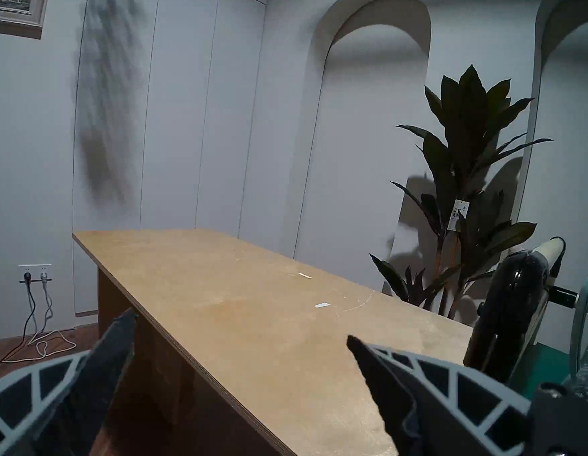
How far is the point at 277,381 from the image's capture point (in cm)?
42.8

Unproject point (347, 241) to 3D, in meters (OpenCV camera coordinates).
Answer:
(0.350, 0.081, 2.120)

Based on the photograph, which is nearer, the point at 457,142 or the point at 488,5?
the point at 457,142

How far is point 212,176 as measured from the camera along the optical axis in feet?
7.528

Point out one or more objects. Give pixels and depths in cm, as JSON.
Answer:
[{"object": "light plywood table", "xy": [246, 344], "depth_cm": 50.9}]

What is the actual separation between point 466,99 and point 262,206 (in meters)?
1.524

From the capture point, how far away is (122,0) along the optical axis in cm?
158.4

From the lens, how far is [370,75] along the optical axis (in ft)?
6.624

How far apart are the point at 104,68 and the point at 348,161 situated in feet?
5.004

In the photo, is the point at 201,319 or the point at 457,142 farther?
the point at 457,142

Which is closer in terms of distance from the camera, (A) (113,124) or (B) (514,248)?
(B) (514,248)

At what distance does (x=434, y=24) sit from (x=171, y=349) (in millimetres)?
1917

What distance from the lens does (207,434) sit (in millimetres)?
1165

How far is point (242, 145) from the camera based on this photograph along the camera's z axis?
2.430 metres

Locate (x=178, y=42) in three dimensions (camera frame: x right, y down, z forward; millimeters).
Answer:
(-685, -1142, 1892)

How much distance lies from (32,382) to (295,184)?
7.424ft

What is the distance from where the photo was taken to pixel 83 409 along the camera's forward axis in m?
0.068

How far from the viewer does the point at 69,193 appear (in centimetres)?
160.3
